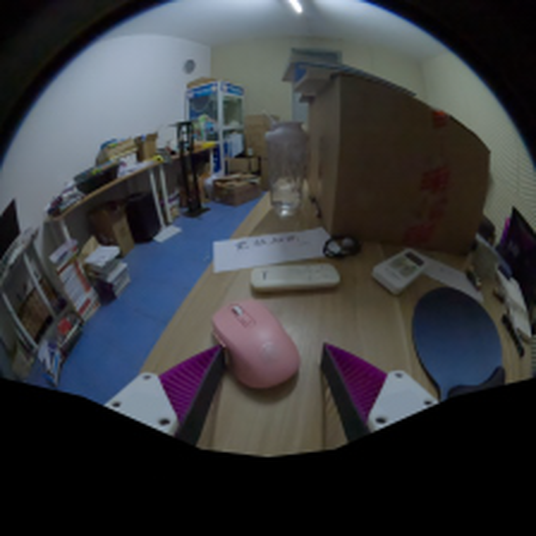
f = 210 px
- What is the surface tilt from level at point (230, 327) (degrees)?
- Around 12 degrees
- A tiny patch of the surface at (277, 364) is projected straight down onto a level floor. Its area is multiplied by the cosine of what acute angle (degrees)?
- Around 38 degrees
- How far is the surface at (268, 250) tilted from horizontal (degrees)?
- Around 0 degrees
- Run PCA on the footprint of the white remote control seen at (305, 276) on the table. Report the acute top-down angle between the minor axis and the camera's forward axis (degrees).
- Around 2 degrees
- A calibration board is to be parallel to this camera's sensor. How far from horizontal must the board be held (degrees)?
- Around 53 degrees
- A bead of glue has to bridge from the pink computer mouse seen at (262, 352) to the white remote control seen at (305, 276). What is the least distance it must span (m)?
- Around 0.05 m
